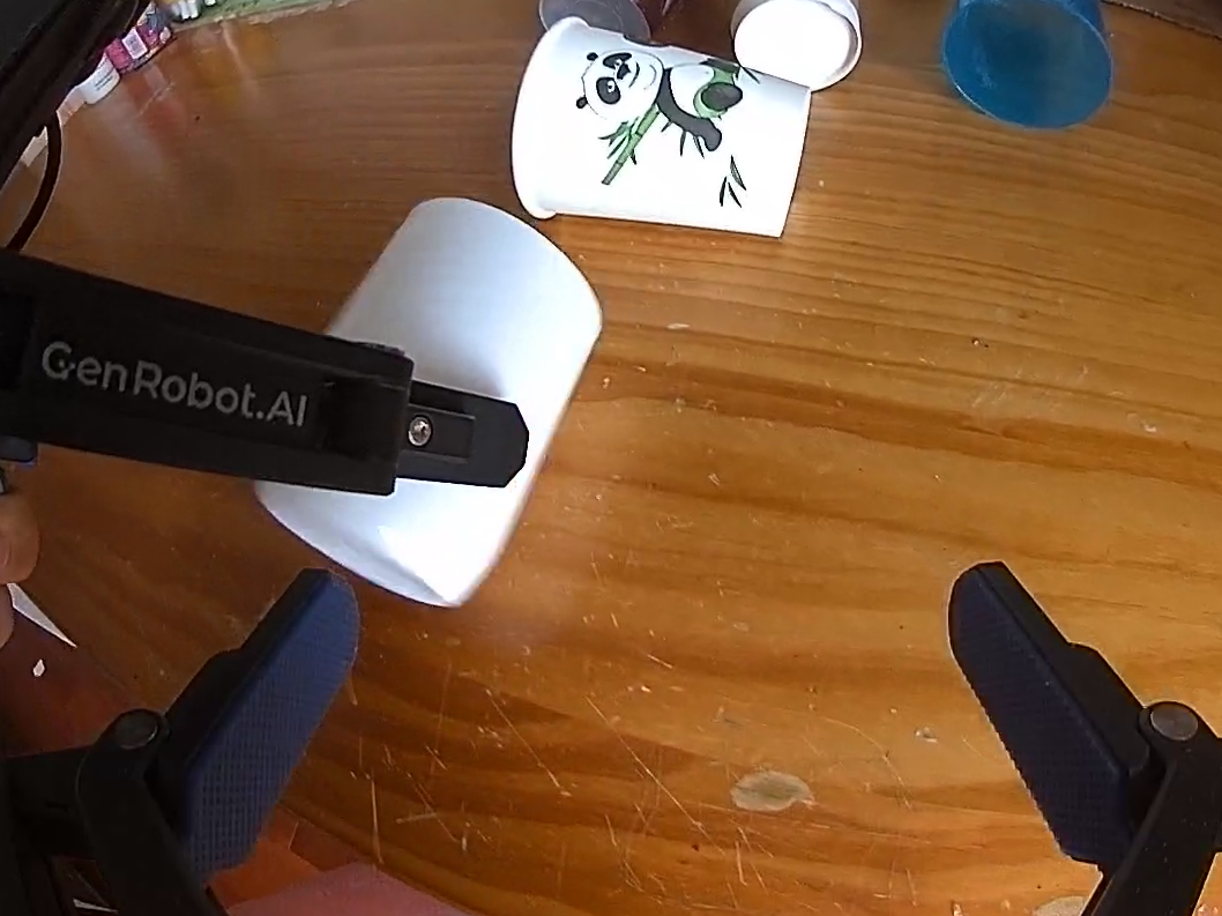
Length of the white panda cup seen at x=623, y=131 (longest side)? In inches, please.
Probably 3.4 inches.
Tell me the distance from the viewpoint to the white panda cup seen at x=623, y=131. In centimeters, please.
Approximately 20.5 centimeters.
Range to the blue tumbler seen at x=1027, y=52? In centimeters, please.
25.4 centimeters from the camera.
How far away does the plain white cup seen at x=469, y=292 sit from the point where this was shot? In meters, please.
I'd estimate 0.161 meters.
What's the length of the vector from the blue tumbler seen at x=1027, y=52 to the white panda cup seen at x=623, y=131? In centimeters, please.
Somewhere around 18.6 centimeters.
